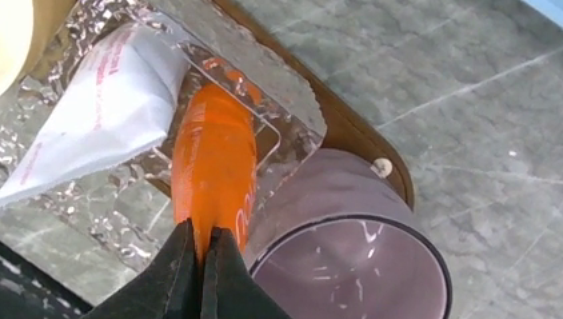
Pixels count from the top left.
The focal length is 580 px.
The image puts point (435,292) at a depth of 252 mm.
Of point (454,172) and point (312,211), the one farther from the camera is point (454,172).
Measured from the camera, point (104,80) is 166 mm away.
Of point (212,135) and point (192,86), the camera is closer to point (212,135).
